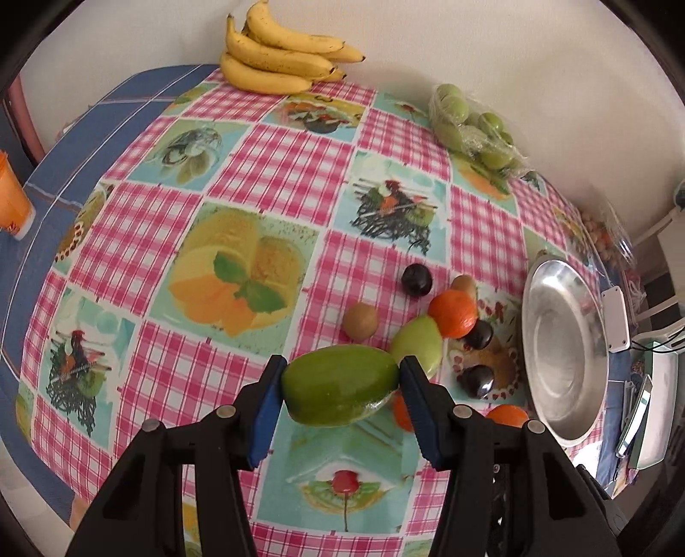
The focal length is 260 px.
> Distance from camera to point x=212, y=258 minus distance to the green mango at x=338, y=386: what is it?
98 mm
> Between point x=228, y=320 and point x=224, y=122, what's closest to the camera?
point x=228, y=320
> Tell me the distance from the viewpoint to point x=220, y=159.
234 mm
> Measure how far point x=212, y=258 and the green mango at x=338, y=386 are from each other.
158 mm
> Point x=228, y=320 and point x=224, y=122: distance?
252 mm
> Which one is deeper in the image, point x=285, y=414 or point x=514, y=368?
point x=514, y=368
